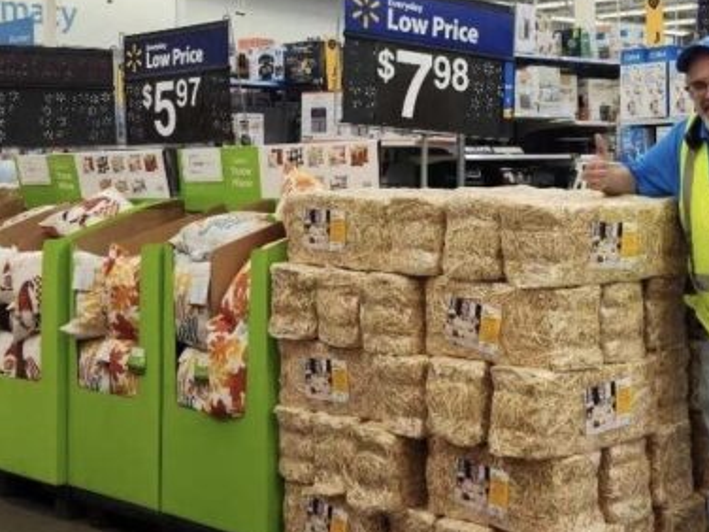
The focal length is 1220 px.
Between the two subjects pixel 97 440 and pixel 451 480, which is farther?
pixel 97 440

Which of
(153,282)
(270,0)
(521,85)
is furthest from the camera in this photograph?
(270,0)

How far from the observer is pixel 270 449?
158 inches

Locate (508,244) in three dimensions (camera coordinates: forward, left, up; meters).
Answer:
(3.27, -0.41, 0.06)

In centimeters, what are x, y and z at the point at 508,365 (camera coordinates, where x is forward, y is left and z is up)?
(327, -41, -27)

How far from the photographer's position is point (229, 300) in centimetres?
411

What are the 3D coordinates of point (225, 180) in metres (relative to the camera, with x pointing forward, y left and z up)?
(4.86, 0.51, 0.34)

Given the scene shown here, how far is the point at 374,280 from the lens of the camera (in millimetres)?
3634

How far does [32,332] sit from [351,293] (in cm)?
185

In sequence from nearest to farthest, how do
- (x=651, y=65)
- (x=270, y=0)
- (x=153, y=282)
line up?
(x=153, y=282), (x=651, y=65), (x=270, y=0)

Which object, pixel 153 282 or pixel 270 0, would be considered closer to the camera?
pixel 153 282

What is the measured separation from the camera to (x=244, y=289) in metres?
4.07

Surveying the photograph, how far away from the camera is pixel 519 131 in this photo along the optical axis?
10.2 metres

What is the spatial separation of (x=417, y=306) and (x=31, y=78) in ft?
12.0

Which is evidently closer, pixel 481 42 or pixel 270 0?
pixel 481 42

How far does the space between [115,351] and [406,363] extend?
4.91 feet

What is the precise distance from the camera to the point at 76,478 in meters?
4.84

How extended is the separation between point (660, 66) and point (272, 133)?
17.0 feet

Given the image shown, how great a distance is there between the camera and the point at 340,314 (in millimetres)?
3735

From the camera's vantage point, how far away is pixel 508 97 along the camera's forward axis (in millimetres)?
9191

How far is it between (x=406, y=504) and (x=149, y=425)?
49.3 inches

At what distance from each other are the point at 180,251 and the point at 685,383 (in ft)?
6.02

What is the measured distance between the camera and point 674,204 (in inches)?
140
